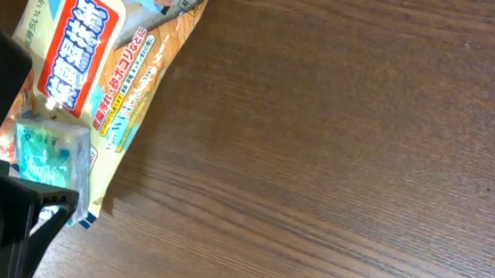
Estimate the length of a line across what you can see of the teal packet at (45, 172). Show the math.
True span: about 4.9 cm
Edge pixels: (19, 172), (88, 172)
Span in pixels = 88 - 19 = 69 px
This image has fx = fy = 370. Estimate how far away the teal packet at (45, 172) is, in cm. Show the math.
Distance = focal length * true span / span in pixels = 370 * 4.9 / 69 = 26.3 cm
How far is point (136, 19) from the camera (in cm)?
23.5
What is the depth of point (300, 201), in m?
0.26
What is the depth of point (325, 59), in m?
0.24
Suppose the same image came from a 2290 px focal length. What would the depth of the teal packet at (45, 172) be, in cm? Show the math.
Distance = focal length * true span / span in pixels = 2290 * 4.9 / 69 = 162.6 cm
